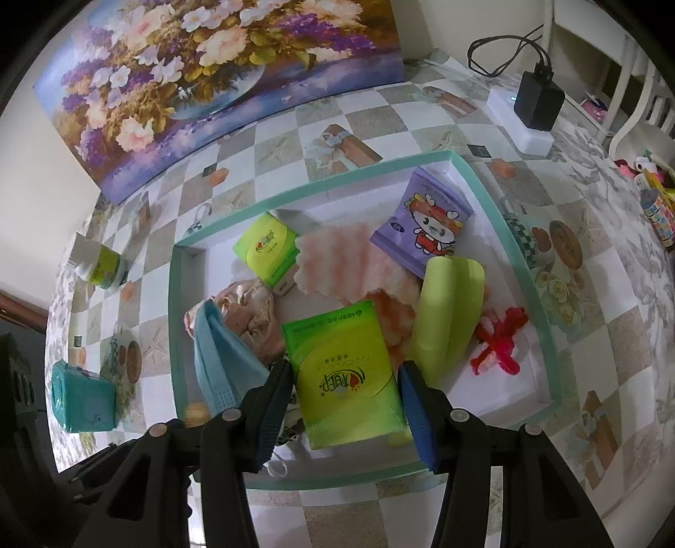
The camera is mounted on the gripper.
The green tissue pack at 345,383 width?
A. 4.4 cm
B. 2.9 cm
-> A
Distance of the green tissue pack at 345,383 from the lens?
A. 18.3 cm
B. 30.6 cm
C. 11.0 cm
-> C
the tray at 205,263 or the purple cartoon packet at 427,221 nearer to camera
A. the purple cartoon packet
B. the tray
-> A
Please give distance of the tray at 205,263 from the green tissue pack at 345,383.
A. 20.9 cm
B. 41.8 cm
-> A
